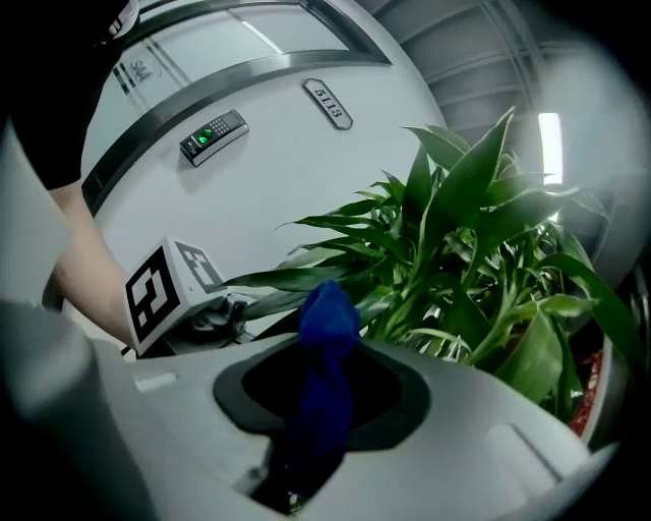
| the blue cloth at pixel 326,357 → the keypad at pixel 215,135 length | 52.1 cm. |
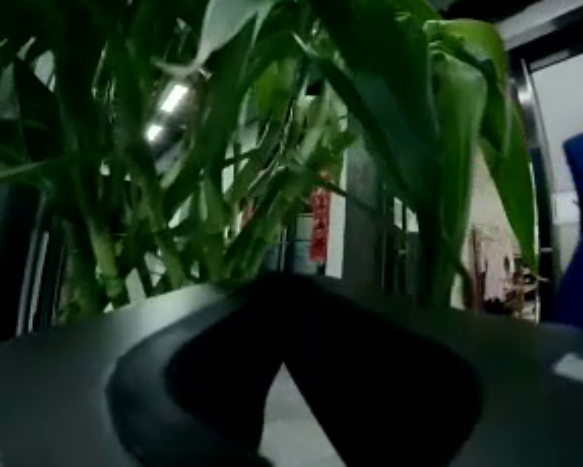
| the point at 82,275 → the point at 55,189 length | 7.3 cm. |
